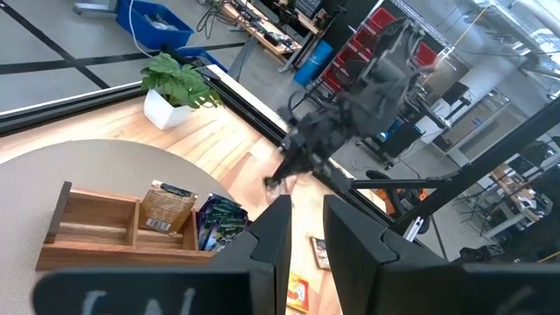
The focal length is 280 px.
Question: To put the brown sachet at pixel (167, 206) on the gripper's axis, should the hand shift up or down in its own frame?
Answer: Down.

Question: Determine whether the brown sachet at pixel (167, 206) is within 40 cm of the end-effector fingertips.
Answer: Yes.

